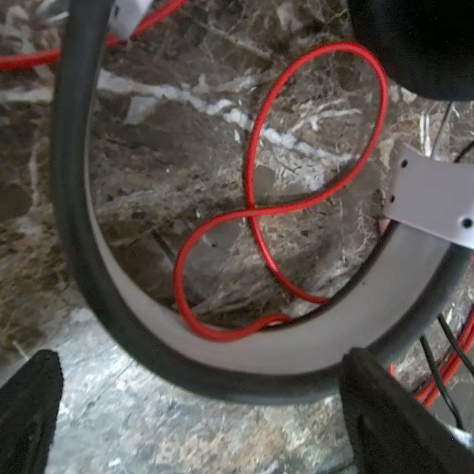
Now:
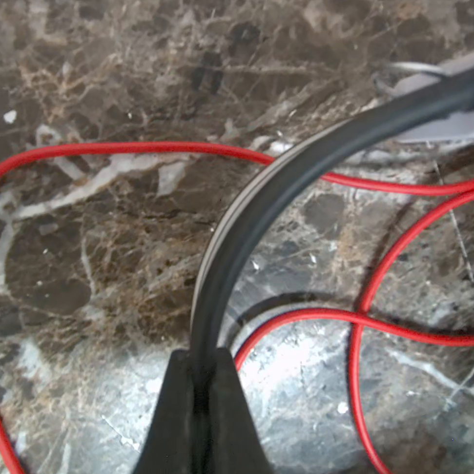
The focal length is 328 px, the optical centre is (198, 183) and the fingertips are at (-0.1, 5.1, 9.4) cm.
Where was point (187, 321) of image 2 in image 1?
[126, 253]
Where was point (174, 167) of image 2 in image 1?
[146, 100]
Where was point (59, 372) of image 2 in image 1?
out of view
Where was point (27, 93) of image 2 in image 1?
out of view
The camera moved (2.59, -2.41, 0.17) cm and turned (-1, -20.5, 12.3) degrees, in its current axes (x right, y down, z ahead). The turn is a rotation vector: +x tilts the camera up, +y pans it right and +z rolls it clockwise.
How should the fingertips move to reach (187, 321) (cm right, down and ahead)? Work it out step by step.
In image 1: (126, 253)
Lens distortion: small
Corrected for the turn = (126, 253) rotated by (1, 20.5, -12.3) degrees = (260, 248)
Shift in x = 260 − 187 = 73 px
Pixels from centre = 260 − 198 = 62 px
Depth = (focal length × move right − pixels from centre × move ahead) ÷ shift = (328 × 2.59 − 62 × 0.17) ÷ 73 = (849.52 − 10.54) ÷ 73 = 838.98 ÷ 73 = 11.5 cm
Right of the camera ≈ -0.4 cm
Down from the camera ≈ 4.5 cm
From the fingertips = (right, down, depth) − fingertips = (-0.4, 4.5, 11.5) − (-0.1, 5.1, 9.4) = (-0.3, -0.6, 2.1) cm
Is that point where the fingertips would close? no
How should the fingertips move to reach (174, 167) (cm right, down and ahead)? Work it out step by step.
In image 1: (146, 100)
Lens distortion: small
Corrected for the turn = (146, 100) rotated by (1, 20.5, -12.3) degrees = (246, 94)
Shift in y = 94 − 167 = -73 px
Pixels from centre = 94 − 183 = -89 px
Depth = (focal length × move down − pixels from centre × move ahead) ÷ shift = (328 × (-2.41) − (-89) × 0.17) ÷ (-73) = (-790.48 − (-15.13)) ÷ (-73) = -775.35 ÷ (-73) = 10.6 cm
Right of the camera = (x − centre x) × depth ÷ focal length = (174 − 198) × 10.6 ÷ 328 = -0.8 cm
Down from the camera = (y − centre y) × depth ÷ focal length = (167 − 183) × 10.6 ÷ 328 = -0.5 cm
From the fingertips = (right, down, depth) − fingertips = (-0.8, -0.5, 10.6) − (-0.1, 5.1, 9.4) = (-0.7, -5.6, 1.2) cm
Is that point where the fingertips would close? no
